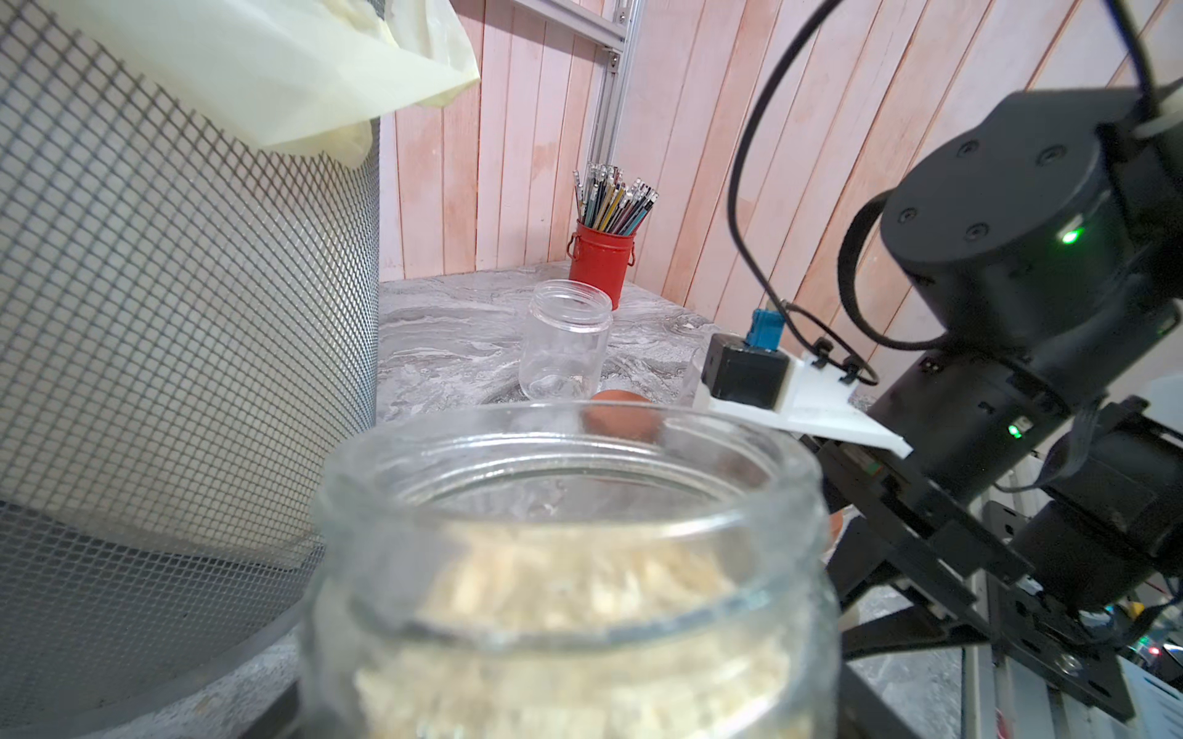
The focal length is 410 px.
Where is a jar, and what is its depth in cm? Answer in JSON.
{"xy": [569, 314], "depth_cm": 36.8}
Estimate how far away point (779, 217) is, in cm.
67.6
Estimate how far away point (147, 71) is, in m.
0.09
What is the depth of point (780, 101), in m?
0.64
